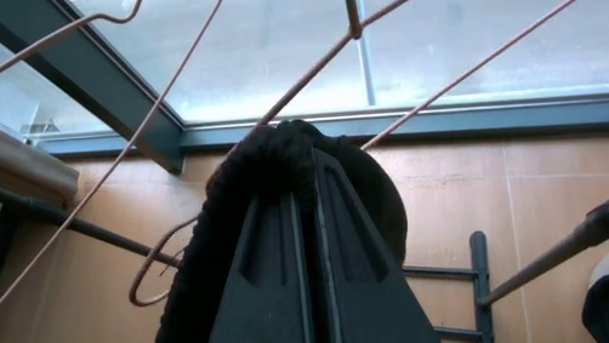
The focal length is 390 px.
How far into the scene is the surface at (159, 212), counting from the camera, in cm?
approx. 158.8 cm
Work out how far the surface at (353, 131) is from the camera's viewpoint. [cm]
approx. 140.1 cm
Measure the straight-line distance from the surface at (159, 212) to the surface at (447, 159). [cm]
approx. 111.9 cm
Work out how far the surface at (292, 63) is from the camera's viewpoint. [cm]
approx. 127.8 cm
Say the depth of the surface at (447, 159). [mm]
approx. 1324 mm
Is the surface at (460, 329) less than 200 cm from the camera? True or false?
true
